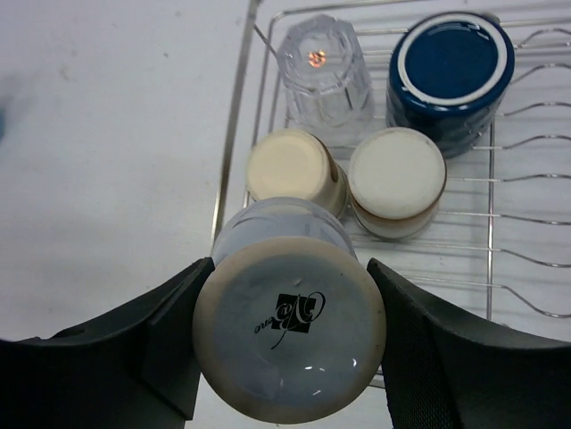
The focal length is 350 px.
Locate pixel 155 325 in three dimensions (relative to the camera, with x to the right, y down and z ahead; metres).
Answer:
(-0.033, 0.025, 0.084)

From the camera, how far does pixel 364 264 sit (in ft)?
1.112

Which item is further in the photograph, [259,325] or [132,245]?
[132,245]

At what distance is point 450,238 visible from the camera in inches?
12.74

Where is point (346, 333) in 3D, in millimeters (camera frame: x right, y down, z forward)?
(17, 37, 113)

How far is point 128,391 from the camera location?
7.0cm

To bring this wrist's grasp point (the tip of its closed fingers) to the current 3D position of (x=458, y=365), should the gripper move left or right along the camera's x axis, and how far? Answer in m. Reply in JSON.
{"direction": "right", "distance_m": 0.034}

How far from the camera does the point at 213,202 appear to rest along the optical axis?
389mm

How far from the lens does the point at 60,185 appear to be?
17.51 inches

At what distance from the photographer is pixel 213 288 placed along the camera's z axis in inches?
4.35

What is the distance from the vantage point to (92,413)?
6.2 cm

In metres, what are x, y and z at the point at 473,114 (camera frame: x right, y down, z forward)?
(0.123, -0.071, 0.236)

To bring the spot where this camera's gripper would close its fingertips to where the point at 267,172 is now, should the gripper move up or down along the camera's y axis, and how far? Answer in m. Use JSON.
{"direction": "up", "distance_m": 0.053}

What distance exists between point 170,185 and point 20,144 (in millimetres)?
249

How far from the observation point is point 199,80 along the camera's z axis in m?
0.424

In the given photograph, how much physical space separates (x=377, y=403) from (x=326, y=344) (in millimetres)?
246

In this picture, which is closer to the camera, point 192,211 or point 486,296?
point 486,296

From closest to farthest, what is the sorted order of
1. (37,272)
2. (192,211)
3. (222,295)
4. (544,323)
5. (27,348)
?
(27,348), (222,295), (544,323), (192,211), (37,272)

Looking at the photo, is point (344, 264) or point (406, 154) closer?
point (344, 264)

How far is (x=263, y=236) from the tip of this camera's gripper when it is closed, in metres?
0.036

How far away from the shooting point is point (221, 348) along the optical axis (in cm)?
11.0

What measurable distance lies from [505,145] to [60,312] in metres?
0.514

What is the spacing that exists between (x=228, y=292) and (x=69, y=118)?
0.475 m

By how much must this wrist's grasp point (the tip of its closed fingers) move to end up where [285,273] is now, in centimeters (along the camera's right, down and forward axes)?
(-0.1, -0.1, -4.0)

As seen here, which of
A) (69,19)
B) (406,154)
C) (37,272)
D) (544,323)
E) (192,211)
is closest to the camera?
(406,154)

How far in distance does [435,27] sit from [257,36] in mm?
238

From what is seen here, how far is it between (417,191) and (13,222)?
49.8cm
